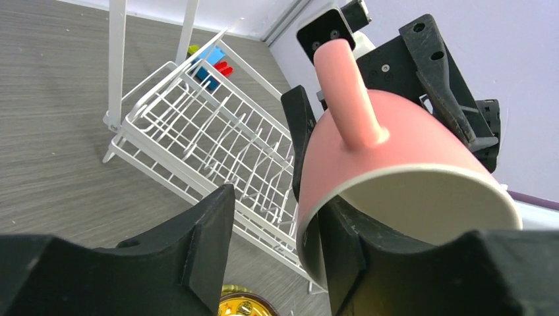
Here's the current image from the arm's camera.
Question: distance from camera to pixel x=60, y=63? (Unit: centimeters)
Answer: 40.1 cm

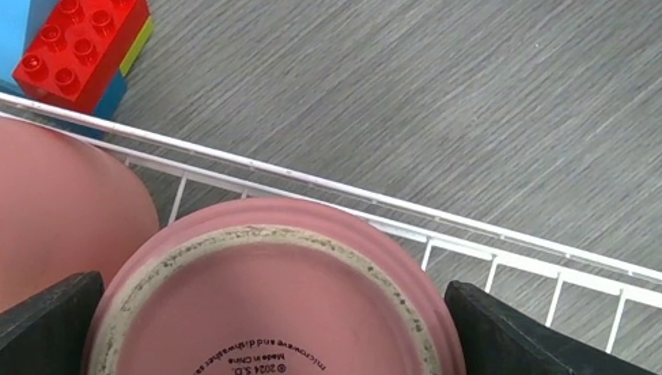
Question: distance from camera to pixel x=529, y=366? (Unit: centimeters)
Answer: 10.1 cm

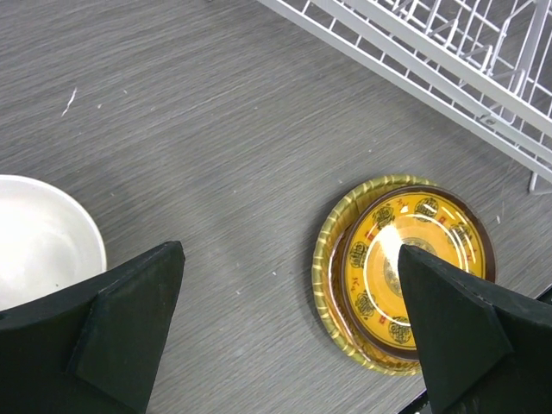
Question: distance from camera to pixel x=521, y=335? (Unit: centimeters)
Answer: 6.7 cm

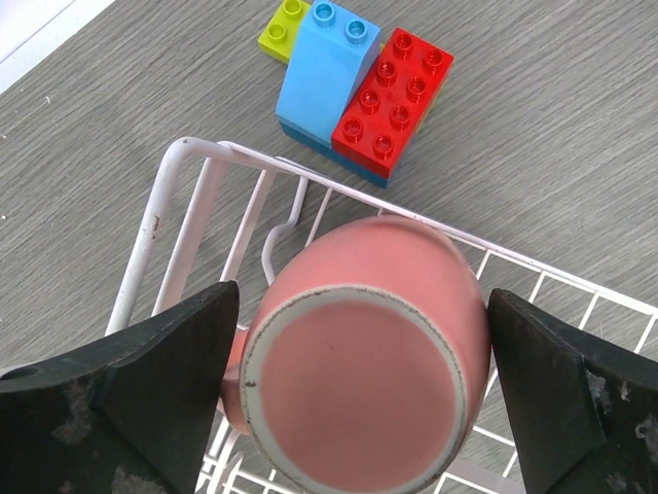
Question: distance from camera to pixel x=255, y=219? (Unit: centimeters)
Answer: 21.4 cm

